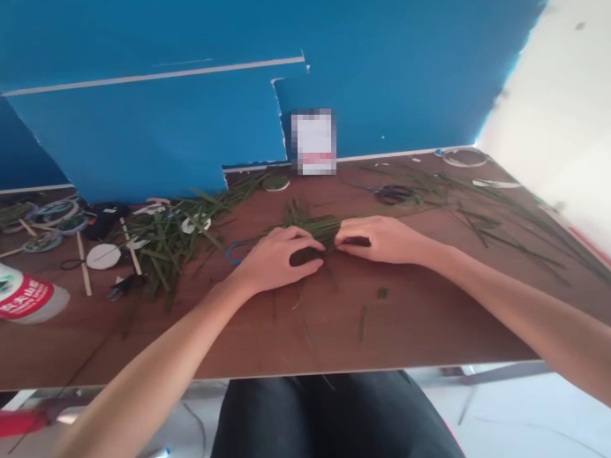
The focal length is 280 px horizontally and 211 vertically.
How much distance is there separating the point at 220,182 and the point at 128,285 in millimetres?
275

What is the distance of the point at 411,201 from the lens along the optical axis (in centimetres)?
48.8

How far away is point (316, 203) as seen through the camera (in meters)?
0.509

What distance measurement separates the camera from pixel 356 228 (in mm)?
372

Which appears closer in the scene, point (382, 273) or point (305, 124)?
point (382, 273)

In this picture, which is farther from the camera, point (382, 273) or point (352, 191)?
point (352, 191)

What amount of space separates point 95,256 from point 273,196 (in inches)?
12.51

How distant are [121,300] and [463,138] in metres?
0.736

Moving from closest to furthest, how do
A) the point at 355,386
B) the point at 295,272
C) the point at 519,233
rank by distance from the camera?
1. the point at 295,272
2. the point at 519,233
3. the point at 355,386

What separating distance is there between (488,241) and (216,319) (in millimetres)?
397

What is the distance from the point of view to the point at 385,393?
0.465 metres

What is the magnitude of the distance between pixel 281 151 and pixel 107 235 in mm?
374

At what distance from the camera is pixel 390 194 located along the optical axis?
0.506m

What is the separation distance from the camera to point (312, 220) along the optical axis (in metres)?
0.477

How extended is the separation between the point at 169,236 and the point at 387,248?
35.2 cm

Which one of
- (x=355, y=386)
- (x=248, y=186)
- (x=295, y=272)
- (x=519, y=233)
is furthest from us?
(x=248, y=186)

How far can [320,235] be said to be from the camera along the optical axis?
444 millimetres

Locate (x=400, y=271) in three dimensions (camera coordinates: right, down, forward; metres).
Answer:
(0.130, 0.075, 0.392)

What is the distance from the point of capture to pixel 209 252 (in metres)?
0.446

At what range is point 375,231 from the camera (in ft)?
1.186

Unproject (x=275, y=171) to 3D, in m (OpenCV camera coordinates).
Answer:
(-0.067, -0.167, 0.589)

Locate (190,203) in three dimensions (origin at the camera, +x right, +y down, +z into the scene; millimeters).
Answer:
(-223, -67, 524)

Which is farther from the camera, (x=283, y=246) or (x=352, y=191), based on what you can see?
(x=352, y=191)
